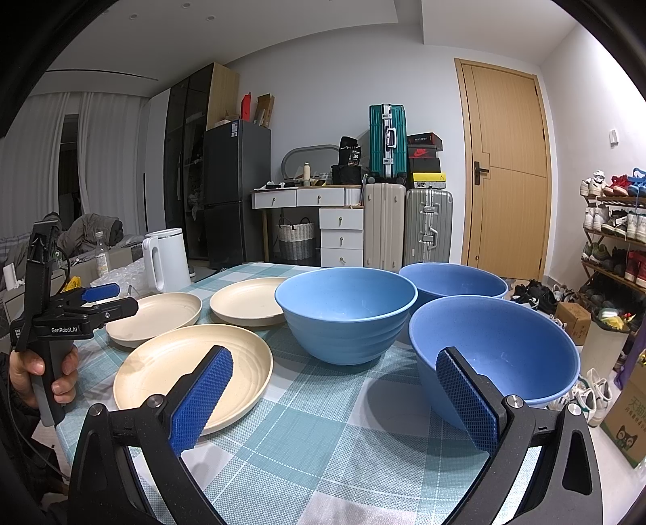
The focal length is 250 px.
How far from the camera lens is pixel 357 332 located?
0.809 ft

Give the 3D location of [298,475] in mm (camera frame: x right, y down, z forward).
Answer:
(-31, 166, 160)

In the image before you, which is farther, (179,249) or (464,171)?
(464,171)

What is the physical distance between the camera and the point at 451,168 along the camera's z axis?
2.27 metres

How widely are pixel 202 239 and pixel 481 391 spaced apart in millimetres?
3231

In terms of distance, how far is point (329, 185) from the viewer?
205.1cm

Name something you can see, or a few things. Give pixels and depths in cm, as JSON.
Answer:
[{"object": "table", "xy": [323, 440], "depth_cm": 19.9}]

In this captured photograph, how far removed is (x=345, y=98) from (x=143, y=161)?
3064 mm

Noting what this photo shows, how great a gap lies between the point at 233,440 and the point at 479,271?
465mm

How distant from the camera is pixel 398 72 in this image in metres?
2.02

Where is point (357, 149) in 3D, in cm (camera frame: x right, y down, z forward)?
(20.3, -112.8, 193.8)

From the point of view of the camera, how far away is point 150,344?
285 millimetres

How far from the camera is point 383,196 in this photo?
187.8 cm

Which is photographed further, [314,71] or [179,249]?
[314,71]

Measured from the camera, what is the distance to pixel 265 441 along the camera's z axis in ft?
0.64

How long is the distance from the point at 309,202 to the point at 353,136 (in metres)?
1.02

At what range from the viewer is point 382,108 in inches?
66.83

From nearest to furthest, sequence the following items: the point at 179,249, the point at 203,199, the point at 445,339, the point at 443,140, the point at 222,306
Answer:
the point at 445,339
the point at 222,306
the point at 179,249
the point at 443,140
the point at 203,199
